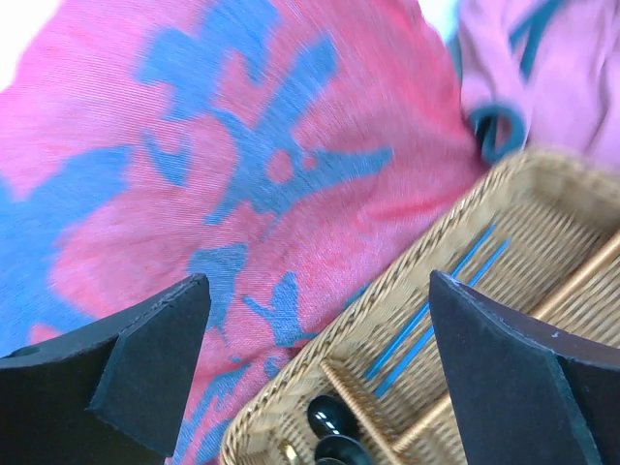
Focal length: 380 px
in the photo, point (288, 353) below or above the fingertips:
below
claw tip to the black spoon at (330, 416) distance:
23.1 centimeters
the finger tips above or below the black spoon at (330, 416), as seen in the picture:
above
